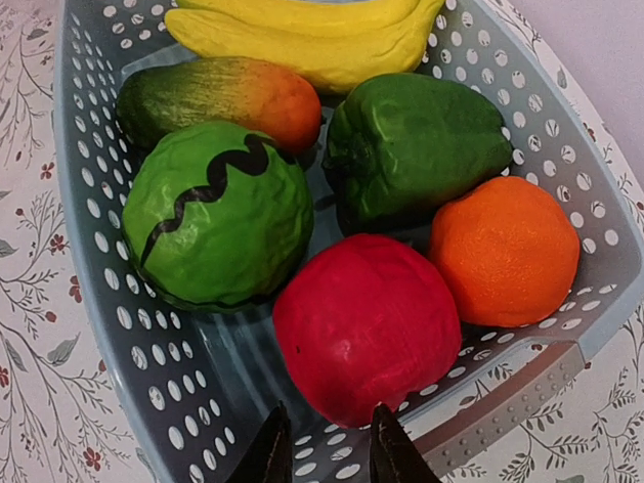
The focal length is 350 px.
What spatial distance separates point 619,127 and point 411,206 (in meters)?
0.27

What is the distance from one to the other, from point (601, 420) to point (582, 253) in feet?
0.46

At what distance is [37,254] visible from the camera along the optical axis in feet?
0.58

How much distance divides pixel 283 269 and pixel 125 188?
0.09m

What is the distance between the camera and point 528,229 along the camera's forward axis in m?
0.12

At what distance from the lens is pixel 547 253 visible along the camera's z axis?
119mm

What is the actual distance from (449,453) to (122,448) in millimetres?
175

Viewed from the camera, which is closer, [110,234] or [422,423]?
[110,234]

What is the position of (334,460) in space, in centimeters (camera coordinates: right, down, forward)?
(0.4, 7.7, 10.6)

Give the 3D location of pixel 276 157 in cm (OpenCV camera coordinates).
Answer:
(-1.6, -3.0, 12.2)

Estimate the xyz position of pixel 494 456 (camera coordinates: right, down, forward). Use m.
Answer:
(0.102, 0.128, 0.162)

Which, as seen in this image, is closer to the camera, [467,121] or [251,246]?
[251,246]

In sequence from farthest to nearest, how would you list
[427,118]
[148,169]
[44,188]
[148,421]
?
[44,188] > [427,118] > [148,169] > [148,421]

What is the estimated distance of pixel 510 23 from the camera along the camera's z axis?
25.0 centimetres

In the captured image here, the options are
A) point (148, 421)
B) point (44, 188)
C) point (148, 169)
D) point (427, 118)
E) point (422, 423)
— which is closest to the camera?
point (148, 421)

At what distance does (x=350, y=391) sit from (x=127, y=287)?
0.282 ft

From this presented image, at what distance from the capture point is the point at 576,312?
118 mm

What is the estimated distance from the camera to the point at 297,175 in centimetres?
12.9

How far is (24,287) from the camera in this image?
170mm

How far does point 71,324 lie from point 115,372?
12.0cm

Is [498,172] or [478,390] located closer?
[498,172]

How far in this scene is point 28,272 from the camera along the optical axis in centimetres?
17.3

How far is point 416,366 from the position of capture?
10.5 centimetres
